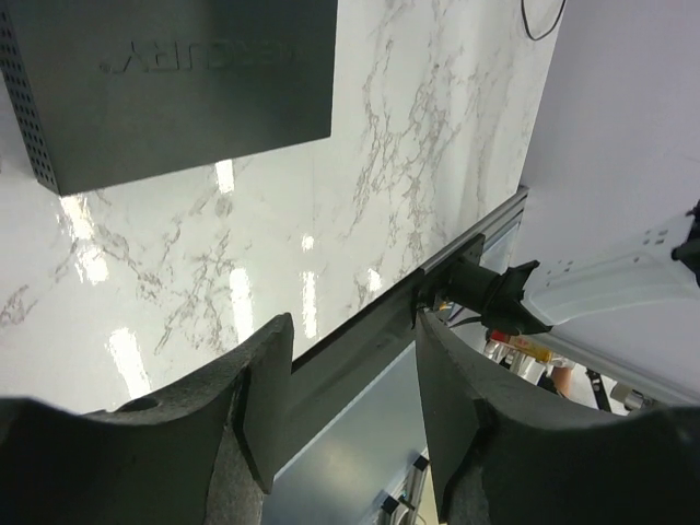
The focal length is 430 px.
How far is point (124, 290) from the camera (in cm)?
22.7
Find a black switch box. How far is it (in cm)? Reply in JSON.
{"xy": [129, 90], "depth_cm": 16.9}
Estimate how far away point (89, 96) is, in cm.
15.8
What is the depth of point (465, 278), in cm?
57.8
